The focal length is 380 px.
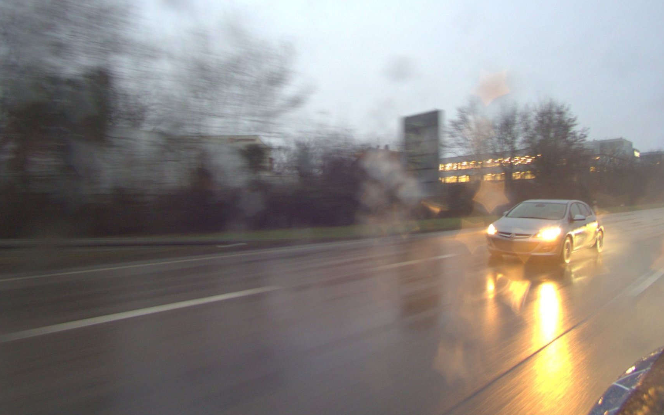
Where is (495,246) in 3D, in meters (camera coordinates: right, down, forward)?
(4.03, 0.91, 9.63)

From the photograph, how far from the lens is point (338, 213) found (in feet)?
60.7

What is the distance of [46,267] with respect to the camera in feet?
24.2

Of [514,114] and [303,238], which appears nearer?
[303,238]

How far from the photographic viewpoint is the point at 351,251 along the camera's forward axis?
408 inches

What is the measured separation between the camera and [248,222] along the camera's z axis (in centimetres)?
1554

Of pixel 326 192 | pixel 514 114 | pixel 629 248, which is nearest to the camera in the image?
pixel 629 248

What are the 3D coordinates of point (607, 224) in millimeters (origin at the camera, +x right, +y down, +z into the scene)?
(7569, 457, 10858)

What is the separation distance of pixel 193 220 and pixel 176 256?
4975 millimetres

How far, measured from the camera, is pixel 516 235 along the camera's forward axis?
9247mm

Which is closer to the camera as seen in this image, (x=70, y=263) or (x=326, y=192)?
(x=70, y=263)

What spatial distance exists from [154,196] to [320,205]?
24.5 ft

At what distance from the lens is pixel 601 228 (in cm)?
1067

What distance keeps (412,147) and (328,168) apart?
4.75 m

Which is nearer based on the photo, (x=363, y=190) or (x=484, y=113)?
(x=363, y=190)

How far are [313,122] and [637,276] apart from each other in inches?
648

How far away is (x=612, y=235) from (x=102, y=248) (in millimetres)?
13968

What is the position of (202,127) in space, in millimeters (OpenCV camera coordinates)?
(-5299, -3140, 15411)

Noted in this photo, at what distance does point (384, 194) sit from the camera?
76.9 ft

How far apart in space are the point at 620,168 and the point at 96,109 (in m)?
78.3

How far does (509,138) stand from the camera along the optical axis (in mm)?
42652

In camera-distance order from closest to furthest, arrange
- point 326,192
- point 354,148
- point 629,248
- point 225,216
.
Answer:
point 629,248 → point 225,216 → point 326,192 → point 354,148

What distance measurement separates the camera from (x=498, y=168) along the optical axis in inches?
1443
